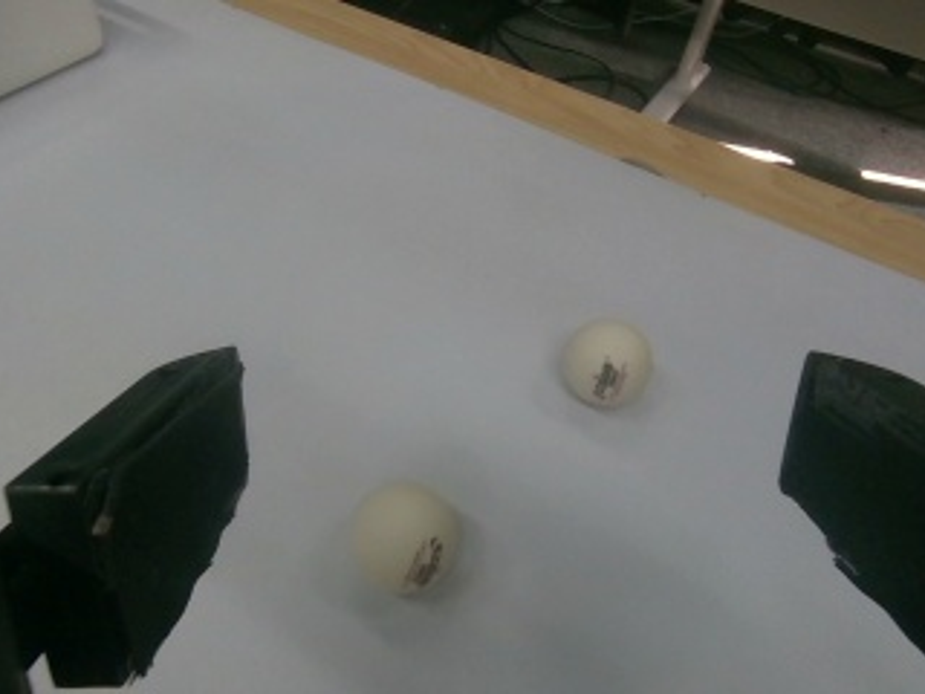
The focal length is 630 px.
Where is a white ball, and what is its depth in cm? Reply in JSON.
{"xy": [406, 524], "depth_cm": 21.8}
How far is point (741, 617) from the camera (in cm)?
24.4
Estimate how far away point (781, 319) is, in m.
0.342
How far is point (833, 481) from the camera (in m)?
0.079
